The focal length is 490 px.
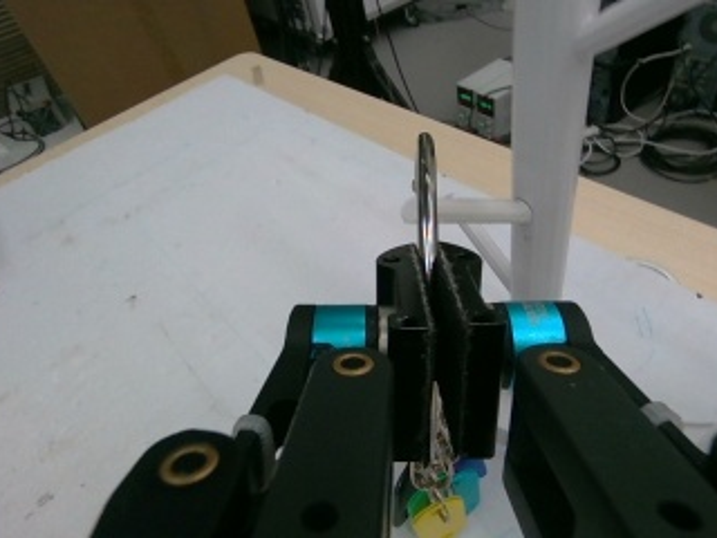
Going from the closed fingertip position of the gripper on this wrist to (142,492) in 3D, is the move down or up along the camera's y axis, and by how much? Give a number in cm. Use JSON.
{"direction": "down", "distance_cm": 1.7}

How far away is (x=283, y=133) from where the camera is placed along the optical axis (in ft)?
1.660

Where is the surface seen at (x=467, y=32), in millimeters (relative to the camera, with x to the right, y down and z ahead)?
(493, -1070, 2179)

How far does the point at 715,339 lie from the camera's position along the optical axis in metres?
0.252

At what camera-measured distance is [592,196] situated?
37.1cm

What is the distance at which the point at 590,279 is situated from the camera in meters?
0.297

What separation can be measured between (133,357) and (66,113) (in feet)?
7.048

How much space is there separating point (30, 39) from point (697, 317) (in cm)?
199.6

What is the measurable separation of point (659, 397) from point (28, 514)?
0.339 meters

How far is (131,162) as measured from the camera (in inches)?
20.90

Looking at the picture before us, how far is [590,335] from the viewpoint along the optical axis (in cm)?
8.2

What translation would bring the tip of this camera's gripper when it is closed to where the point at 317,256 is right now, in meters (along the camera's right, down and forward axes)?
(-0.043, -0.016, 0.252)

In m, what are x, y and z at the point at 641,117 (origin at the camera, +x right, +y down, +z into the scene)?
(0.886, -0.473, 1.483)

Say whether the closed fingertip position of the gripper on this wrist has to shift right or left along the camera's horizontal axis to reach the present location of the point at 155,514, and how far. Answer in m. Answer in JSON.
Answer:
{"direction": "left", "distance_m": 0.032}

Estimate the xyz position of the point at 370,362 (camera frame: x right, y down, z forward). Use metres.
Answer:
(0.002, 0.014, 0.072)

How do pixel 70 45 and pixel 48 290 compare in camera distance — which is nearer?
pixel 48 290

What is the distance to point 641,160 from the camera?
4.545 ft

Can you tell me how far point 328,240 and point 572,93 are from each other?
0.263m

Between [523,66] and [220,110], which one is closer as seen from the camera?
[523,66]

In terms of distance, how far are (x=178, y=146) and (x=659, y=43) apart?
1.459 meters

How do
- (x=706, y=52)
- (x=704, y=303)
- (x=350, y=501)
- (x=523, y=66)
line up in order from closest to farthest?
(x=350, y=501) < (x=523, y=66) < (x=704, y=303) < (x=706, y=52)

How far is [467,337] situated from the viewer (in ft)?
0.261

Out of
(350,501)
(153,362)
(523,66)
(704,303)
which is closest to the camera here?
(350,501)

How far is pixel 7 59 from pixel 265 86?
2.039 m

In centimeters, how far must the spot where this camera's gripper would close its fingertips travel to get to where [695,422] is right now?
19.5

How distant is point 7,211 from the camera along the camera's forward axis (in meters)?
0.511

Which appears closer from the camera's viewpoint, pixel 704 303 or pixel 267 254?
pixel 704 303
